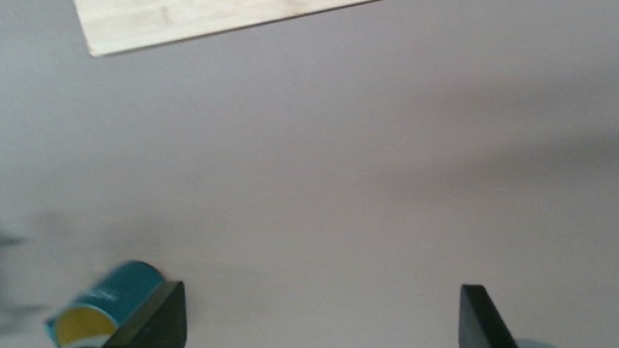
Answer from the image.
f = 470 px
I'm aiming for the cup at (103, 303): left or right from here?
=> left
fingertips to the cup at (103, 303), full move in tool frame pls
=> 26.0cm left, 17.0cm down and 31.7cm forward
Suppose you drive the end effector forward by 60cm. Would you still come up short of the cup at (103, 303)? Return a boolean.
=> false
